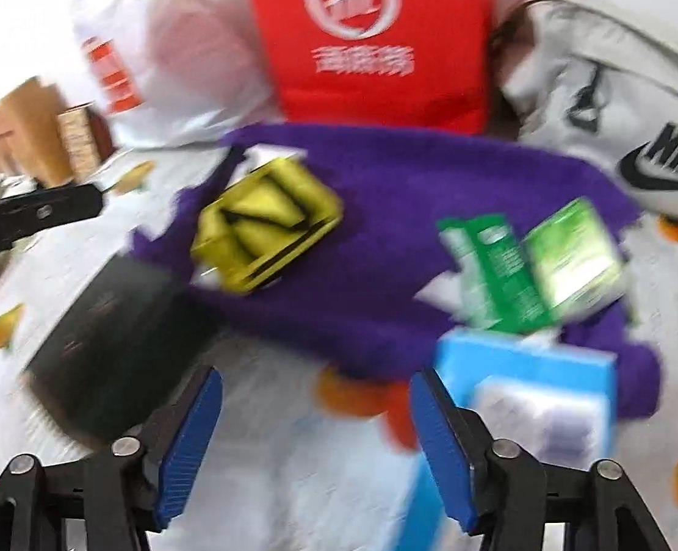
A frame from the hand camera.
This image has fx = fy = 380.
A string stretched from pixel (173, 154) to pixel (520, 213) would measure 398 millimetres.
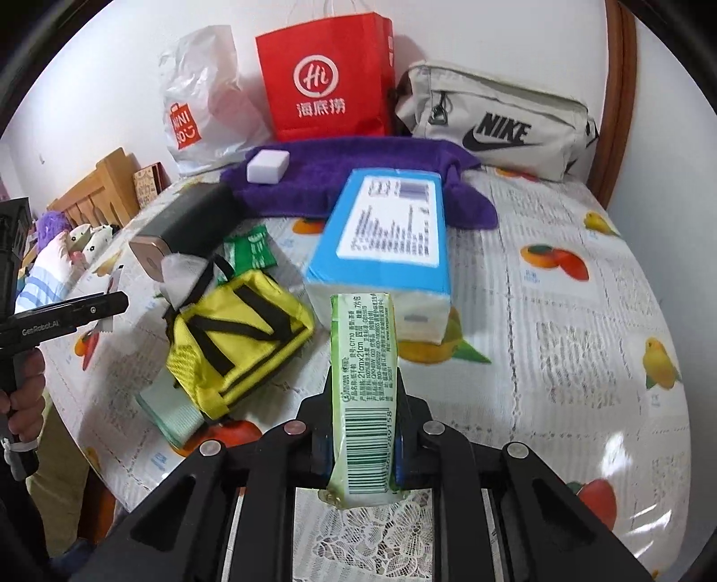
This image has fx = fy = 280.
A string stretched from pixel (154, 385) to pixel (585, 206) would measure 604 millimetres.
